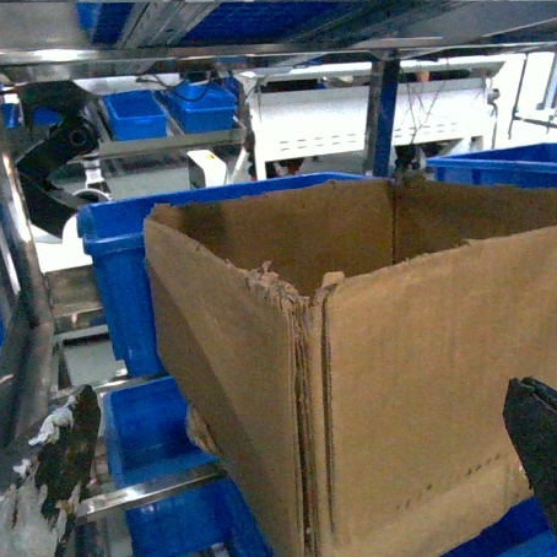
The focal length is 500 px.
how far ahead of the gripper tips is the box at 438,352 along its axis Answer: 5.2in along the approach axis.
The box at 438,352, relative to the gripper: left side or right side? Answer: I'd say right.
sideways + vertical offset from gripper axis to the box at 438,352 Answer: Go 3.3in to the right and 3.6in down.
